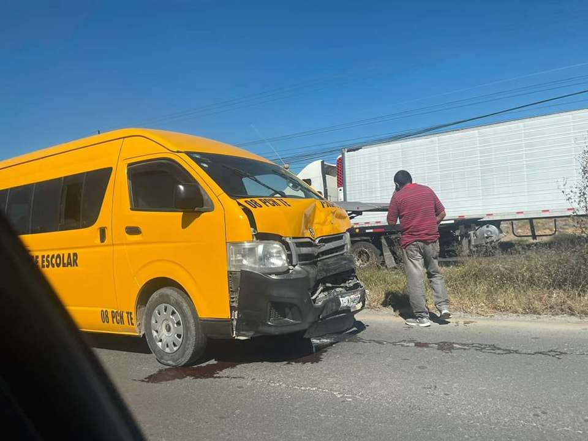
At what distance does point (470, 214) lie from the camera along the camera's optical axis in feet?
44.2

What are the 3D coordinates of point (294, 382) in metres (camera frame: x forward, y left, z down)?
(4.19, 0.00, 1.42)

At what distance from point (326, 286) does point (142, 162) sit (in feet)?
7.49

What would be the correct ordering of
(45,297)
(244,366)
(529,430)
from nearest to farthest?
(529,430) < (45,297) < (244,366)

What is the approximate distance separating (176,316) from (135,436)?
1.63m

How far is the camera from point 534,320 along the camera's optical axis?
6211 millimetres

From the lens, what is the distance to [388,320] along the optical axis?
6594 millimetres

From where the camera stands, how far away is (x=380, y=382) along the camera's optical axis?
13.5 feet

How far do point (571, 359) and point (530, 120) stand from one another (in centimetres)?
974

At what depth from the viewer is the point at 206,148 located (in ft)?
17.0

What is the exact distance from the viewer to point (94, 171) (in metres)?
5.28

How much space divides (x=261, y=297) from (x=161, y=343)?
1.26m

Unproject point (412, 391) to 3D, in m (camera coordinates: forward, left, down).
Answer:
(3.89, -0.97, 1.39)

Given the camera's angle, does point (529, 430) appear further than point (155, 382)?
No

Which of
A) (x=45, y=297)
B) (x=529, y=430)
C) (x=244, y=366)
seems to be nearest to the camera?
(x=529, y=430)

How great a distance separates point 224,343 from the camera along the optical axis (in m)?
5.60

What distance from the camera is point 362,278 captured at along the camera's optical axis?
29.0 feet

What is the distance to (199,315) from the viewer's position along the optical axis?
14.4 ft

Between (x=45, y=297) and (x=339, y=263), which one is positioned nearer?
(x=45, y=297)

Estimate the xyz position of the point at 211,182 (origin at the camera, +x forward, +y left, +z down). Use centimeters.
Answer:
(450, 78, -36)

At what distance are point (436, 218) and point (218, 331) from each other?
342cm

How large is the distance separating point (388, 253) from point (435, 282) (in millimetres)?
6003

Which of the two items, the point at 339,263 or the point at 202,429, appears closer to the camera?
the point at 202,429
